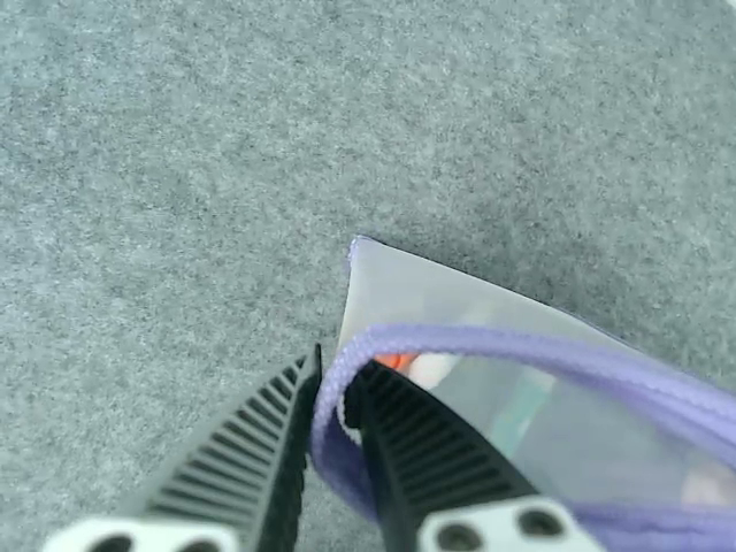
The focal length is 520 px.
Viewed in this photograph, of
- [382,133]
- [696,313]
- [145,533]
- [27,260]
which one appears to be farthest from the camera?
[696,313]

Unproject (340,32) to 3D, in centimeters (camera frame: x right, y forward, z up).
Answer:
(-1.5, 30.6, 14.3)

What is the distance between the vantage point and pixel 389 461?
9.2 centimetres

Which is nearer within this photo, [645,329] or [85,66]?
[85,66]

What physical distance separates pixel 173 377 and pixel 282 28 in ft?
0.672

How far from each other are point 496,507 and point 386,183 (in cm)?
24.4

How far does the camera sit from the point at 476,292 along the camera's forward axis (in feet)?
0.972

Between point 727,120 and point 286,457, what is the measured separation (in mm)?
392

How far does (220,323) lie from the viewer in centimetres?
28.1

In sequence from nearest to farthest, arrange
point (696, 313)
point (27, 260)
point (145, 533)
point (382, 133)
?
point (145, 533)
point (27, 260)
point (382, 133)
point (696, 313)

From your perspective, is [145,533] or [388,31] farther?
[388,31]

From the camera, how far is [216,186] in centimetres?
28.6

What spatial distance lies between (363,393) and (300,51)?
247 millimetres

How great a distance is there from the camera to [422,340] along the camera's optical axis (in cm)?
10.2

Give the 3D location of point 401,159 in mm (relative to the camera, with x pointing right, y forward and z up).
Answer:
(21, 307, 69)

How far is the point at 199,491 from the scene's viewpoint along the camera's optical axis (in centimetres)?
8.5

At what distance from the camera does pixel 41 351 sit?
264 mm

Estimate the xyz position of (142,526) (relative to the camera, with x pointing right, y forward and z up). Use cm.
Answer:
(-3.2, 7.4, -3.5)

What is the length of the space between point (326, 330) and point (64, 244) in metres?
0.143

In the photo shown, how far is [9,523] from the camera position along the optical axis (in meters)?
0.255

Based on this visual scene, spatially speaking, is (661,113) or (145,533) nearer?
(145,533)

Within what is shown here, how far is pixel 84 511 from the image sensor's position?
0.262 m

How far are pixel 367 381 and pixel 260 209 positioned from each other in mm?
192
